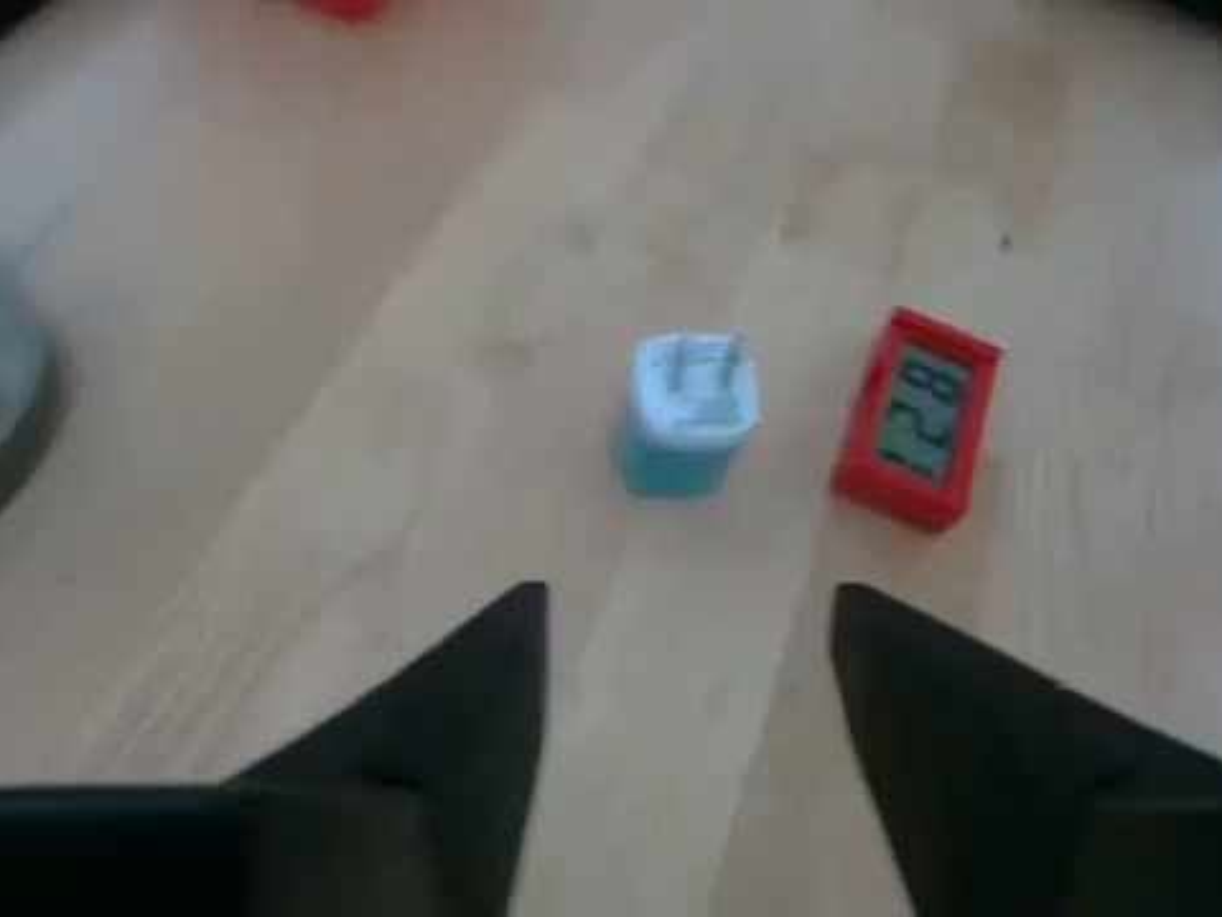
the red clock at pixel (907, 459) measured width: 3.6 centimetres
